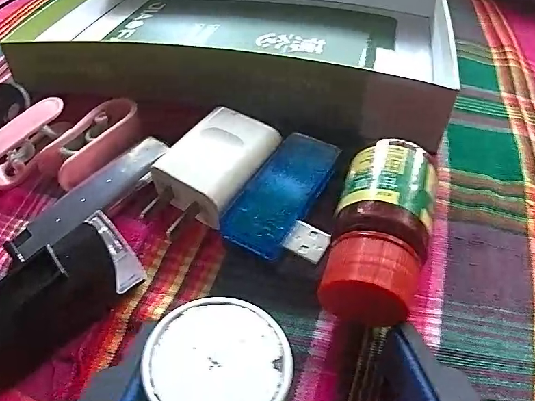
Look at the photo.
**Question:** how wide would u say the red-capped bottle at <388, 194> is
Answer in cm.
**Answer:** 2.8 centimetres.

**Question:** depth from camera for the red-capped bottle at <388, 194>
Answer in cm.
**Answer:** 12.2 centimetres.

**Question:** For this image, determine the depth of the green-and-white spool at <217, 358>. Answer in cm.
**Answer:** 9.0 centimetres.

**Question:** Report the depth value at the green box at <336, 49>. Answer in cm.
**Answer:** 22.5 centimetres.

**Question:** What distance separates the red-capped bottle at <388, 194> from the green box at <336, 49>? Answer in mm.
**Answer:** 137 millimetres.

